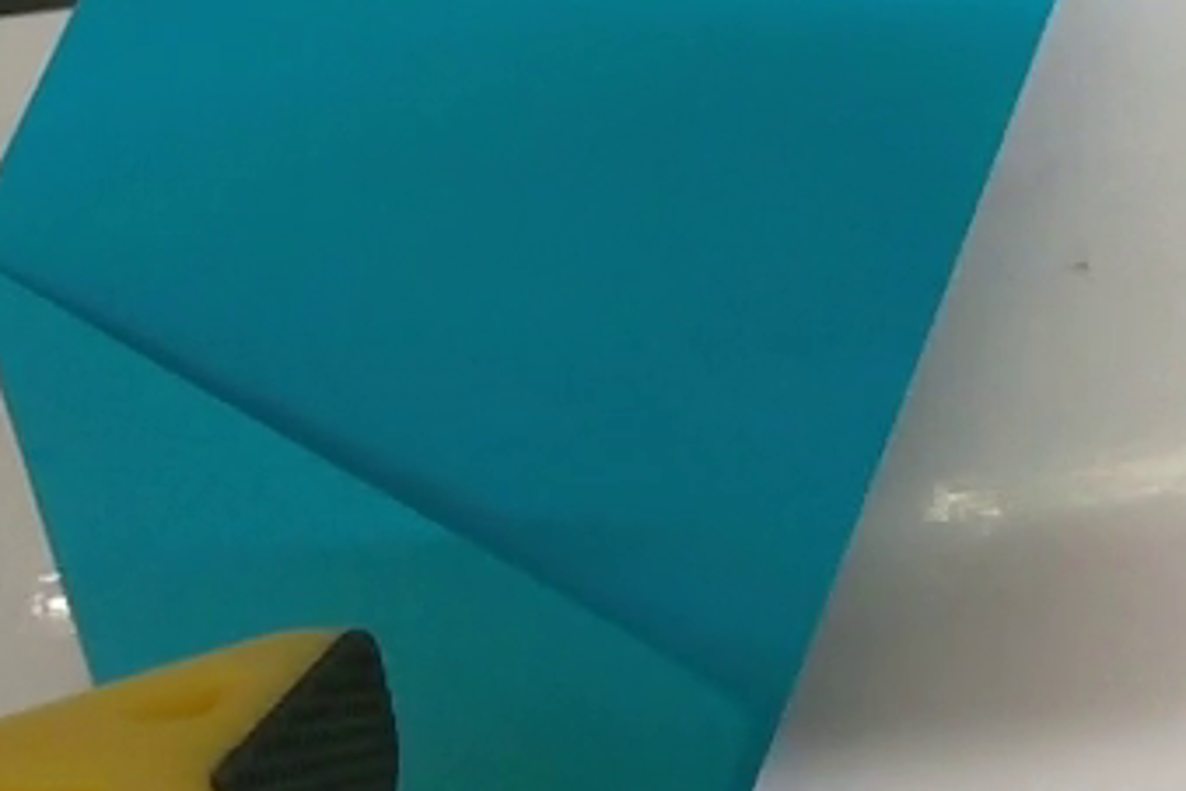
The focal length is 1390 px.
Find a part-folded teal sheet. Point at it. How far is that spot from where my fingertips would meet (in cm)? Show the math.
Where the fingertips would meet: at (822, 697), depth: about 9.4 cm
Part-folded teal sheet: at (463, 246), depth: about 13.9 cm
Ahead = object depth - fingertip depth = 13.9 - 9.4 = 4.5 cm
Right of the fingertips: about -3.5 cm
Down from the fingertips: about -2.9 cm
Straight-line distance = sqrt(ahead^2 + right^2 + down^2) = sqrt(4.5^2 + (-3.5)^2 + (-2.9)^2) = 6.4 cm
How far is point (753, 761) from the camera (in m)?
0.13
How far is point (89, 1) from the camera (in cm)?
14.3
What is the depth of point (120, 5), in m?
0.14
